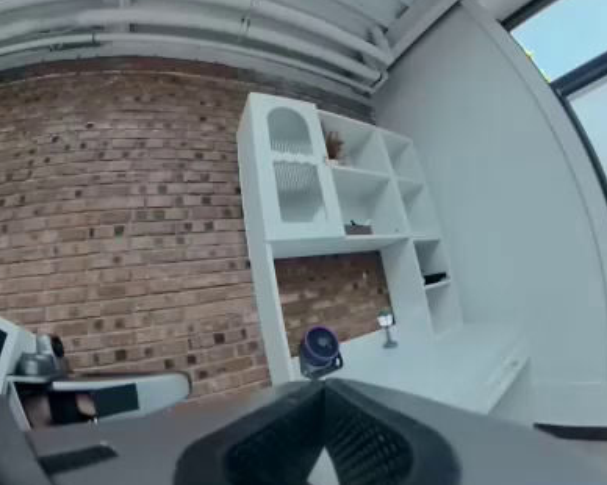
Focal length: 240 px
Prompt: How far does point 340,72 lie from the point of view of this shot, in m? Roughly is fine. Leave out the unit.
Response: 1.53

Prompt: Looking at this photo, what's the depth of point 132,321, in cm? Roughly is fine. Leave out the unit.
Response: 76

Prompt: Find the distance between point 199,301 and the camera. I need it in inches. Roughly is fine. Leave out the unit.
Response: 35

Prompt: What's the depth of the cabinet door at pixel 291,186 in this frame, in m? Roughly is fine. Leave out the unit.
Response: 1.00

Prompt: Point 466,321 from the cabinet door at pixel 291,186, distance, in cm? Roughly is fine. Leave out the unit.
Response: 124

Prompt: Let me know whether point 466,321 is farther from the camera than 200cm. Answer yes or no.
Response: no

